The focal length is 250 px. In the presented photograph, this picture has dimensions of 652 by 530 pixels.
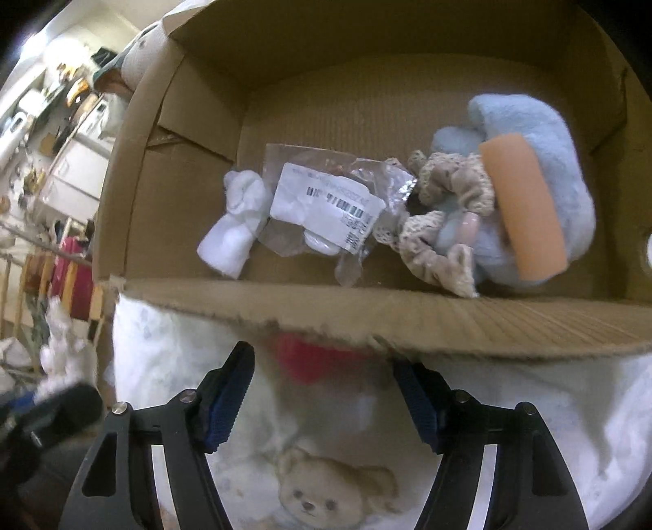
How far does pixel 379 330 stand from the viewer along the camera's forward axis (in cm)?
4.1

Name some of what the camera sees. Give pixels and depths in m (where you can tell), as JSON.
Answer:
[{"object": "knotted white cloth", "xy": [236, 228], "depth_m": 0.143}, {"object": "orange roll", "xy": [522, 204], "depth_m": 0.062}, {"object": "pale blue plush", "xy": [542, 163]}, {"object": "beige scrunchie", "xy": [419, 234], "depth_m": 0.090}, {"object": "clear labelled bag", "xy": [326, 204]}]

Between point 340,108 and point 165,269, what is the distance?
0.512ft

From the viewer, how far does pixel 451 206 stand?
0.086 metres

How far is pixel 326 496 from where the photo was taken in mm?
104

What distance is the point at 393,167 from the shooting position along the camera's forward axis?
10.9 cm

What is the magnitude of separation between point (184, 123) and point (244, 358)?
6.14 inches

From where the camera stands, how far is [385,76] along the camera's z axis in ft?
0.424

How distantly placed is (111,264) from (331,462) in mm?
158

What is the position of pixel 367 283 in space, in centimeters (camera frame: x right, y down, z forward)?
(2.3, 0.1, 13.3)

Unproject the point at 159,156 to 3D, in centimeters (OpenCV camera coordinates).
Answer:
(-10.1, -7.8, 11.5)

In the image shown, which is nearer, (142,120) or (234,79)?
(142,120)

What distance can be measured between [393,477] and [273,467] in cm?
7.1

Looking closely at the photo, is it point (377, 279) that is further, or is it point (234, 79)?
point (234, 79)

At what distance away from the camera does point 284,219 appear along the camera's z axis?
0.402 ft

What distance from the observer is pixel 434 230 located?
0.087 m

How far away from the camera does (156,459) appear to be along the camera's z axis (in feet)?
0.488

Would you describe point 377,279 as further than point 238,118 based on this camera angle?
No
